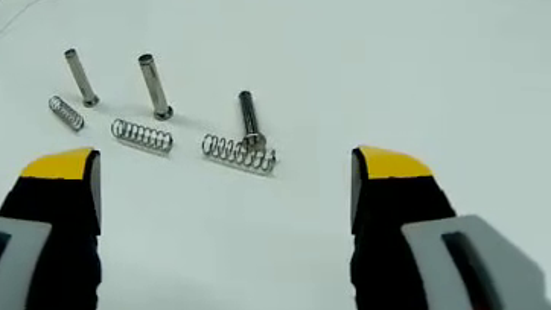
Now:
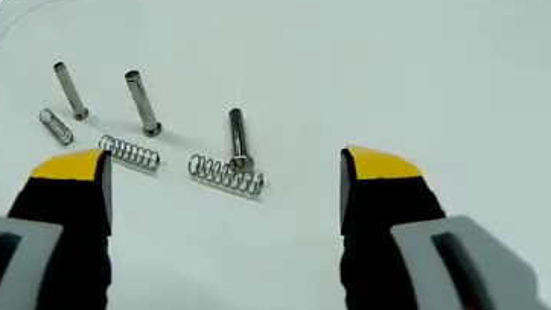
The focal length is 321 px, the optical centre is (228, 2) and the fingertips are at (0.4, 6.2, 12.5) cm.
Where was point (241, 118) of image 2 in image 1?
[250, 100]
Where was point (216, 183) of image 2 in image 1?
[230, 161]
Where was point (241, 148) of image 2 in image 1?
[253, 127]
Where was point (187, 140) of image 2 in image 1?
[199, 122]
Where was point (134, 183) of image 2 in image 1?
[146, 165]
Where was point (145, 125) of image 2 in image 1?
[156, 109]
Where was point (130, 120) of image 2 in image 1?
[141, 105]
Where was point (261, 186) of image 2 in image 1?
[273, 162]
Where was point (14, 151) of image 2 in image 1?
[19, 143]
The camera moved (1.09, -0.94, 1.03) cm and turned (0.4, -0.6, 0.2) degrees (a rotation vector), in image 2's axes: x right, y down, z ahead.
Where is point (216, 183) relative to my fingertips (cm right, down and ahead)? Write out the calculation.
Same point in image 1: (230, 161)
Lens distortion: too large to triangulate
Estimated depth: about 19.0 cm
Right of the camera: about -0.8 cm
Down from the camera: about 12.1 cm
Offset = (right, down, depth) - fingertips = (-0.8, 12.1, 19.0) - (0.4, 6.2, 12.5) = (-1.2, 5.9, 6.5) cm
Is that point where the fingertips would close? no
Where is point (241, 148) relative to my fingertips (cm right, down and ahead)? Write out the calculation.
Same point in image 1: (253, 127)
Lens distortion: too large to triangulate
Estimated depth: about 20.6 cm
Right of the camera: about 0.9 cm
Down from the camera: about 10.1 cm
Offset = (right, down, depth) - fingertips = (0.9, 10.1, 20.6) - (0.4, 6.2, 12.5) = (0.5, 3.9, 8.1) cm
Is that point where the fingertips would close? no
